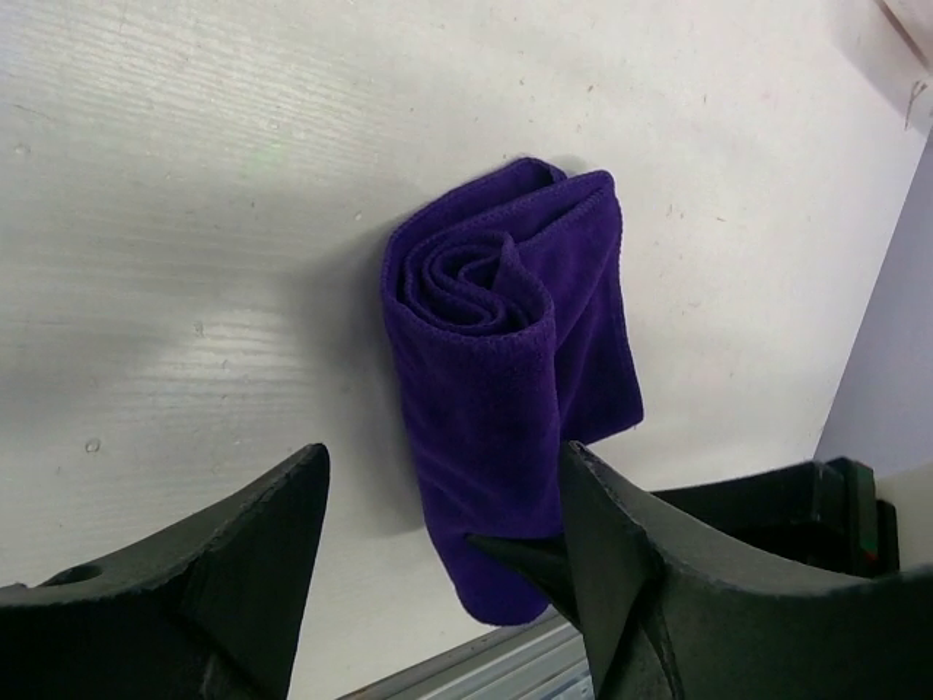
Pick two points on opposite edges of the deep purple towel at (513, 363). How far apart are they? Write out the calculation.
True span ≈ 18.4 cm
Endpoints: (492, 174), (541, 611)
Span in pixels = √((541 - 492)² + (611 - 174)²) = 440 px
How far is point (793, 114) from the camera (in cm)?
39.9
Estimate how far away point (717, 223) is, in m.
0.375
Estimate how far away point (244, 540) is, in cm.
9.0
